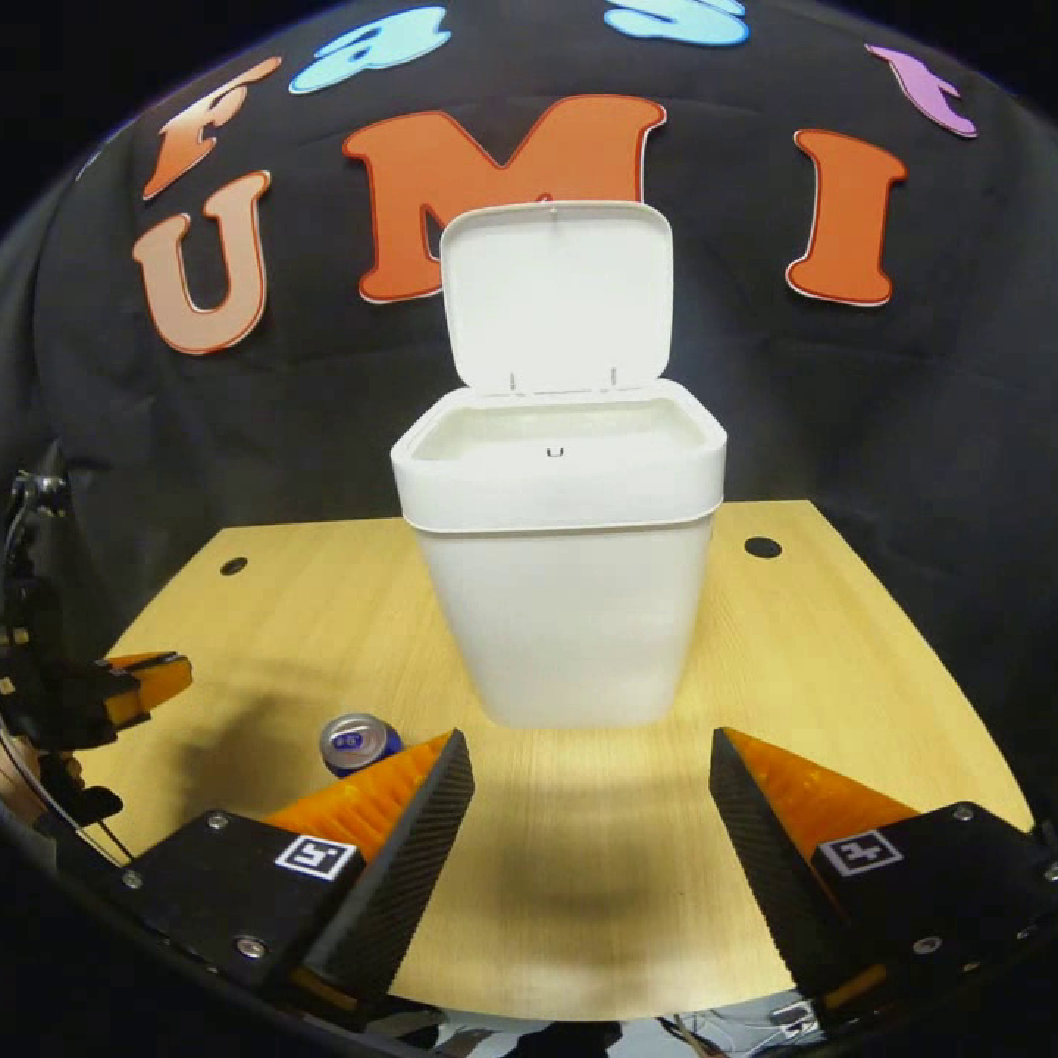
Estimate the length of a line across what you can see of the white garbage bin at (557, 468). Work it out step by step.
Actual span ≈ 18.0 cm
Opposite edges: (394, 464), (723, 464)
Apparent span = 723 - 394 = 329 px
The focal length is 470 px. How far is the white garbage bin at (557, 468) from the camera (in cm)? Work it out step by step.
Distance from the camera = focal length × actual span / apparent span = 470 × 18.0 / 329 = 25.7 cm
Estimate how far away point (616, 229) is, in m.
0.297
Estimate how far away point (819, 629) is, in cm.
47.2
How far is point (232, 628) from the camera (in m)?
0.499
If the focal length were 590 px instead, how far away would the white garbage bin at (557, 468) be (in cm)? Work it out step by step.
Distance from the camera = focal length × actual span / apparent span = 590 × 18.0 / 329 = 32.3 cm
